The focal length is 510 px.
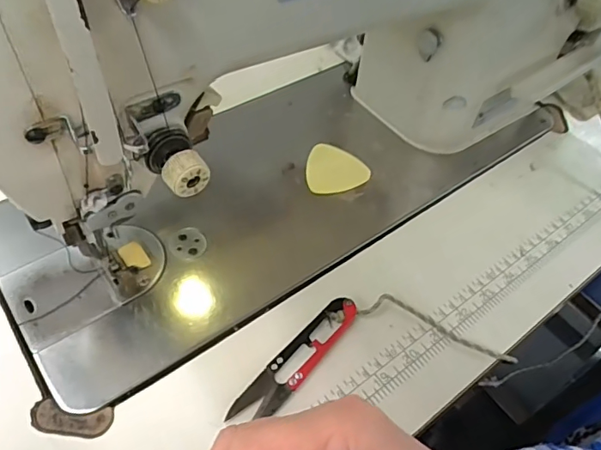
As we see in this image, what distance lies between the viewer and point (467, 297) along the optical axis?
1.160ft

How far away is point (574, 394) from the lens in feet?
4.762

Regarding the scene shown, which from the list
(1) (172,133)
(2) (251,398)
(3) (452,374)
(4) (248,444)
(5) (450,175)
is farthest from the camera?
(5) (450,175)

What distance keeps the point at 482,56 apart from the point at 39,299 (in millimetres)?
360

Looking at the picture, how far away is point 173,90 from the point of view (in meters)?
0.232

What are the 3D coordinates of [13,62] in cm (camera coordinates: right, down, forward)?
(-10.2, -5.8, 17.9)

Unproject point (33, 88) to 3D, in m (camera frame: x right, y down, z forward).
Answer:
(-0.099, -0.051, 0.188)

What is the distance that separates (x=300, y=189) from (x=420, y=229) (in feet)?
0.322

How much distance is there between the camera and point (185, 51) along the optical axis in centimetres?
21.9

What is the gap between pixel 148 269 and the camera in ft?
1.127

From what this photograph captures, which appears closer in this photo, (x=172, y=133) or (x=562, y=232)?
(x=172, y=133)

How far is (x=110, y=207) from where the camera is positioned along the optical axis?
27.5 cm

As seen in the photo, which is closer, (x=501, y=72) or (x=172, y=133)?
(x=172, y=133)

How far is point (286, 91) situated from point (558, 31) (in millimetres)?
241

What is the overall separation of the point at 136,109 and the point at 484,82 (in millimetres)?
295

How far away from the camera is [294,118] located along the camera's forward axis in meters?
0.457

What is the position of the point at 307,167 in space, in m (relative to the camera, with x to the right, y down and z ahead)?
(0.006, -0.047, 0.416)

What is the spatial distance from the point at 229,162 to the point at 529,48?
0.863ft

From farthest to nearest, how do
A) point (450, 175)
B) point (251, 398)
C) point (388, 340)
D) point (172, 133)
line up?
point (450, 175), point (388, 340), point (251, 398), point (172, 133)

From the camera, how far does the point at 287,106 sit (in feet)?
1.537

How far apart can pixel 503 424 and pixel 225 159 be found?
0.818m

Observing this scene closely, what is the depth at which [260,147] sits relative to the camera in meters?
0.431

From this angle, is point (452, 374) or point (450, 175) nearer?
point (452, 374)
